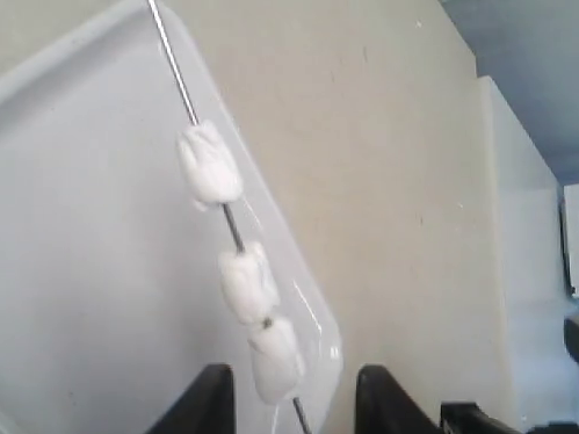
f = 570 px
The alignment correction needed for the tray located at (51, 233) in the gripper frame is 0.093 metres left and 0.002 metres up.
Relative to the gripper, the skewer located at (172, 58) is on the left.
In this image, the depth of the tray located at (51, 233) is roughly 0.219 metres.
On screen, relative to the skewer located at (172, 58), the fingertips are lower.
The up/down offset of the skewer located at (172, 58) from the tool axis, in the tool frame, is 0.062 metres up.
